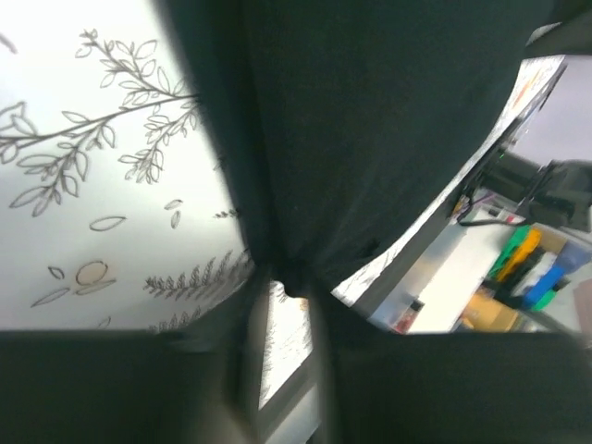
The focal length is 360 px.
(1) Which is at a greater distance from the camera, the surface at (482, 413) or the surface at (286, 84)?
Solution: The surface at (286, 84).
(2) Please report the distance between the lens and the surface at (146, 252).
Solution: Maybe 0.099 m.
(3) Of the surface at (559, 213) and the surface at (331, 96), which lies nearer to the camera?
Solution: The nearer one is the surface at (331, 96).
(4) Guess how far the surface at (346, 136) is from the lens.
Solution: 0.125 m from the camera.
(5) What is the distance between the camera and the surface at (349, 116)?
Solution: The surface at (349, 116) sits about 0.120 m away.
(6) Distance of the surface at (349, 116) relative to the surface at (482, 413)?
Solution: About 0.102 m.
